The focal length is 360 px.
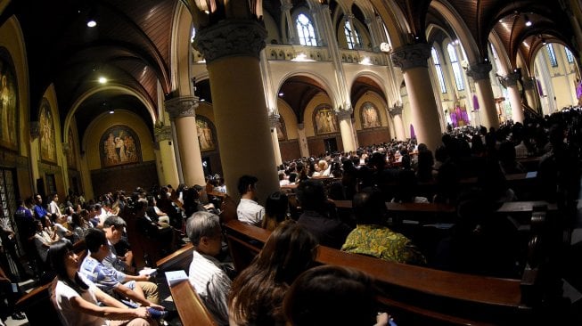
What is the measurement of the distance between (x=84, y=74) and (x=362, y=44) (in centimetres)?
1906

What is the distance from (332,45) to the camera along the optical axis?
2158 centimetres

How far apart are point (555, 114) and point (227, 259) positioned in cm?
1514

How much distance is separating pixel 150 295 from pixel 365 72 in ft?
70.6

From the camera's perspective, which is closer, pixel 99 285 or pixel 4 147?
pixel 99 285

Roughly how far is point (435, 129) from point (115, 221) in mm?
8399

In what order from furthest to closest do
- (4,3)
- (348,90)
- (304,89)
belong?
(304,89), (348,90), (4,3)

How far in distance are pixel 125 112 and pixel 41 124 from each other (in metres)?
12.4

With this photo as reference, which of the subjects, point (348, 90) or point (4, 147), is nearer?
point (4, 147)

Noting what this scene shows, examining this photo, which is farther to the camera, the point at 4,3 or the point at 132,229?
the point at 4,3

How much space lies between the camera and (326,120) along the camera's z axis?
28938mm

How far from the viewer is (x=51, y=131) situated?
15.7 metres

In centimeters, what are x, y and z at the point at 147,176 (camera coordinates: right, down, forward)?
(-1041, 100, 2594)

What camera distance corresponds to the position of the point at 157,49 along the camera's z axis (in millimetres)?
12234

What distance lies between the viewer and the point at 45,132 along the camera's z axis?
1459 centimetres

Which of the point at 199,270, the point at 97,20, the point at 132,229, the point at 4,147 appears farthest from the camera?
the point at 97,20

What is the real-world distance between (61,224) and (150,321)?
6.46 m

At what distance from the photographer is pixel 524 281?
1194mm

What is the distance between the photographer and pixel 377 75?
2400 centimetres

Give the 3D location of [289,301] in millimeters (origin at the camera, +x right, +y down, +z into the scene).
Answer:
(-5, 372, 960)

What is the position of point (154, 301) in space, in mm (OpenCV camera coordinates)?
(-1519, 1544, 3982)

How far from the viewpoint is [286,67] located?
20.1 metres

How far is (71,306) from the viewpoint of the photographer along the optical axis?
2654 millimetres
